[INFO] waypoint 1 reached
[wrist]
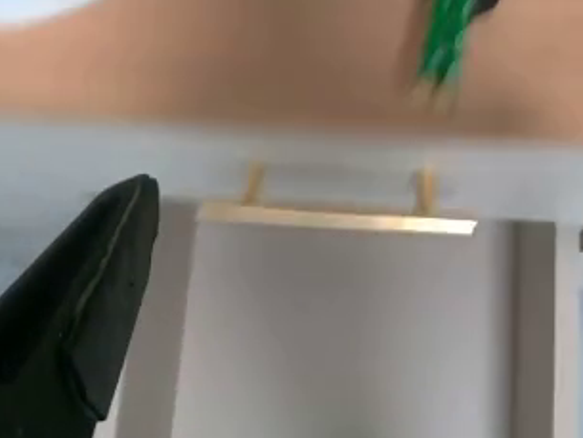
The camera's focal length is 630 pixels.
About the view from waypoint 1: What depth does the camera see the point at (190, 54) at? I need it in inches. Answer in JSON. {"estimate_in": 8.9}
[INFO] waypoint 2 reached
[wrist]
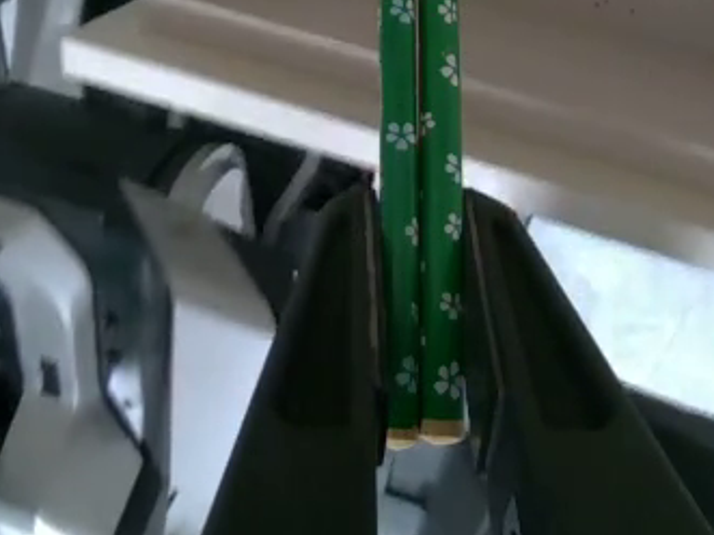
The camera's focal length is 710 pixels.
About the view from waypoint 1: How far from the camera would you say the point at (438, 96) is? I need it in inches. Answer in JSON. {"estimate_in": 8.5}
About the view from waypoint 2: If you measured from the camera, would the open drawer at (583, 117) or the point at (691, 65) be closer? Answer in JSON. {"estimate": "open drawer at (583, 117)"}
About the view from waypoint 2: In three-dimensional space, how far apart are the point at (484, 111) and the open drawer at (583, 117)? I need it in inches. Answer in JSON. {"estimate_in": 1.6}
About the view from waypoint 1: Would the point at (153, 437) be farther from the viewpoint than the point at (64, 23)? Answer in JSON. {"estimate": true}
